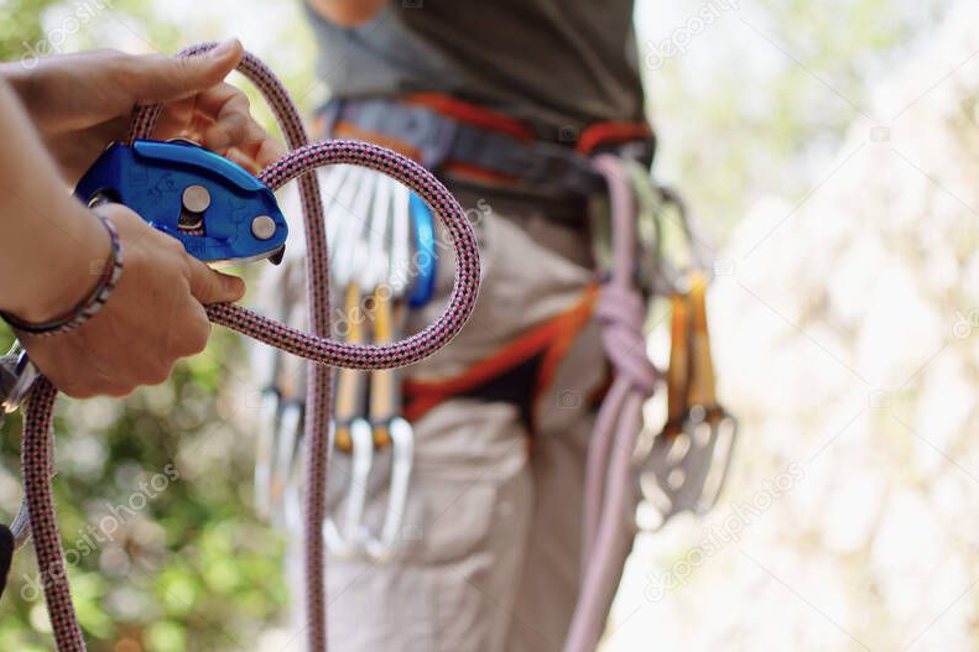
<question>Is the gap between the camera and the orange harness strap @ 506,361 smaller than 1 metre?</question>
<answer>Nope.</answer>
<question>i need the depth for the silver carabiner @ 396,493
Use metres. A rough figure will do. Just the number.</question>
<answer>1.6</answer>
<question>depth of the blue belay device @ 191,201
Use metres. A rough figure will do. Just the number.</question>
<answer>1.1</answer>
<question>what is distance of the beaded bracelet @ 84,303 to the camera
Use metres. A rough figure will do. Just the number.</question>
<answer>1.0</answer>
<question>How far does the surface at 280,453 lie from the point of view of this shot? Use metres. A rough figure will do. Just the number.</question>
<answer>1.6</answer>
<question>Give me the range from the camera to the surface at 489,129. Use metres. A rough figure will do. Just the number.</question>
<answer>1.6</answer>
<question>What's the range from the camera to the surface at 691,390? Use metres. A rough figure will do. Just the number.</question>
<answer>1.7</answer>
<question>How far does the camera sit from the surface at 555,515? Use metres. A rough figure will do. Just the number.</question>
<answer>1.7</answer>
